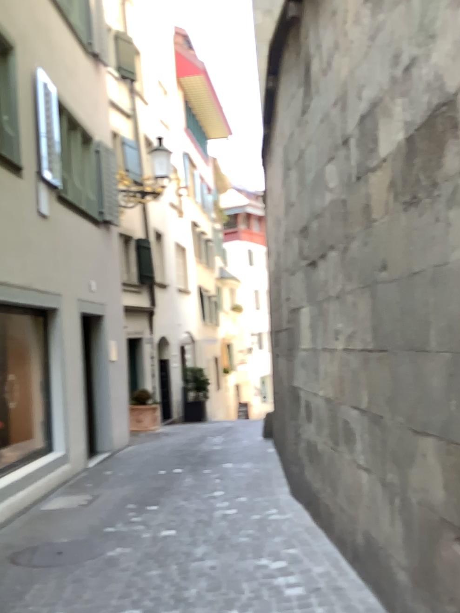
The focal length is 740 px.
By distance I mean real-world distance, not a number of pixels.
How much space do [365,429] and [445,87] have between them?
205cm

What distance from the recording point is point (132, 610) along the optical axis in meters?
4.22

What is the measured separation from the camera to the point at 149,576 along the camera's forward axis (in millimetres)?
4791

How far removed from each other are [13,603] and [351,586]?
205 centimetres

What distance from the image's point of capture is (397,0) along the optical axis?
3354mm

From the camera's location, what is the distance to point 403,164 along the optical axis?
3365mm

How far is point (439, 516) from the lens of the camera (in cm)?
303

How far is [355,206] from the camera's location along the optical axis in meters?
4.22

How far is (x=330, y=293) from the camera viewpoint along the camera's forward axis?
4880 millimetres

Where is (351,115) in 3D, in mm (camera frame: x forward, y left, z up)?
(4231, -709, 1111)

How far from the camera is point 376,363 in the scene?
3.90 m

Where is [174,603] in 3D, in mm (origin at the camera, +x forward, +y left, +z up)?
(4243, 316, -1693)

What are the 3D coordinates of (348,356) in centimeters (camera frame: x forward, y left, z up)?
(448, -73, -30)

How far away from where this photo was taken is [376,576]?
401 cm
